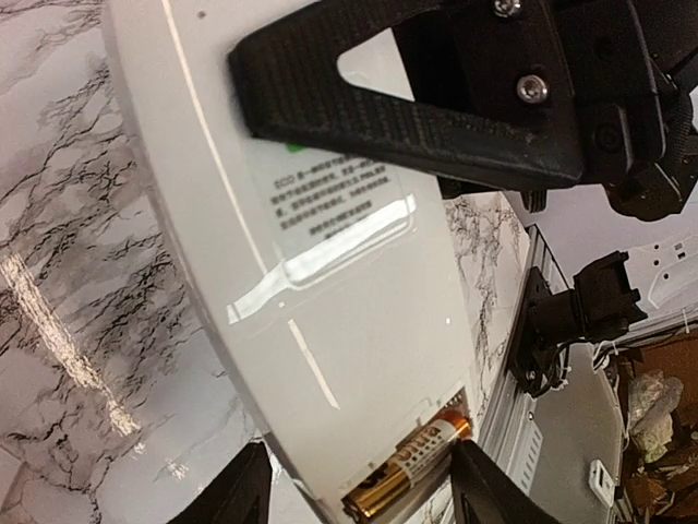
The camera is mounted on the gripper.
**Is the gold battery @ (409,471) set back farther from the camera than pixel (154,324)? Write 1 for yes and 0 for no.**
0

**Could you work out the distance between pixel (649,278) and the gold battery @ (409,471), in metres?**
0.368 metres

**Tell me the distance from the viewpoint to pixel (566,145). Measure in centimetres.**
7.3 centimetres

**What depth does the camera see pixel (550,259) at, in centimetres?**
57.8 centimetres

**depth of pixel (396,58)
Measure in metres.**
0.065 metres

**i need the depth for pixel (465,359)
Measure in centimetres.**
8.6 centimetres

